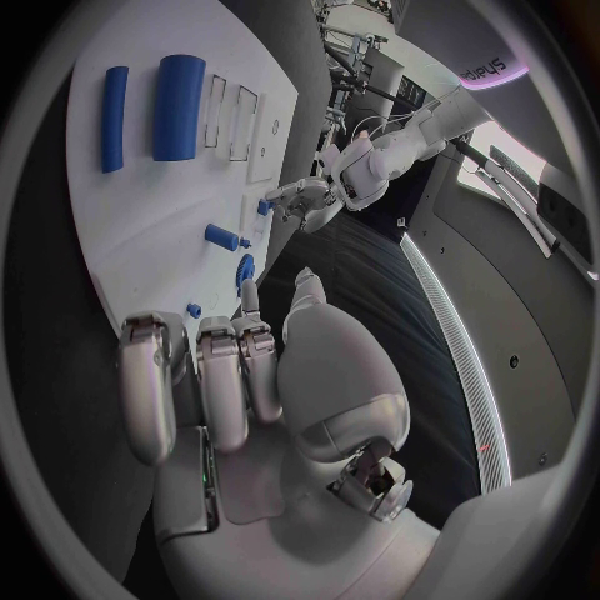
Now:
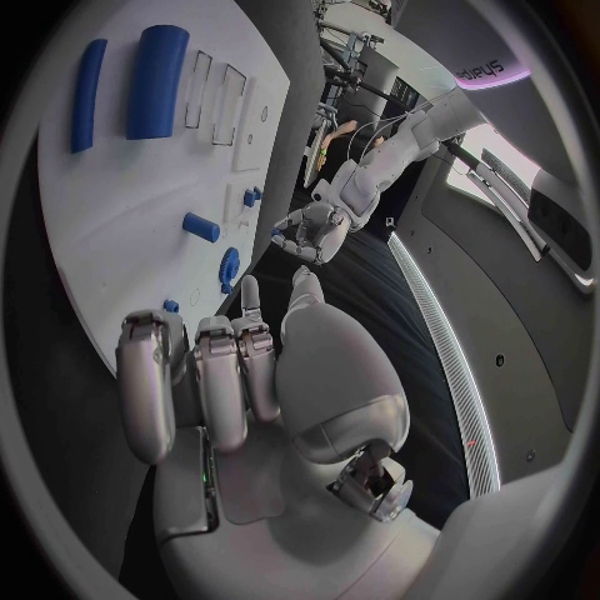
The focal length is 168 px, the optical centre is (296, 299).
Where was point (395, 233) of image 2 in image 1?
[407, 234]
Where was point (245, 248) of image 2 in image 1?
[259, 254]
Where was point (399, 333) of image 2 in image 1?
[412, 335]
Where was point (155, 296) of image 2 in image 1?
[179, 301]
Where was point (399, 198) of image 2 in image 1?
[411, 199]
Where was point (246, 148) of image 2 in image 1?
[259, 160]
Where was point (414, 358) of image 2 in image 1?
[427, 360]
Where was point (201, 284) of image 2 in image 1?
[220, 289]
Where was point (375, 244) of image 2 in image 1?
[387, 245]
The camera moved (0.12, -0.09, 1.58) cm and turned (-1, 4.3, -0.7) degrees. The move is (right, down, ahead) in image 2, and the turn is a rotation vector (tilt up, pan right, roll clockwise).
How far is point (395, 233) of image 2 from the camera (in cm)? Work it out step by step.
Same point in image 1: (407, 234)
Lens distortion: too large to triangulate
Depth ≈ 265.8 cm
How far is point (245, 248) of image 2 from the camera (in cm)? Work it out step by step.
Same point in image 1: (259, 254)
Lens distortion: too large to triangulate
Depth ≈ 38.5 cm
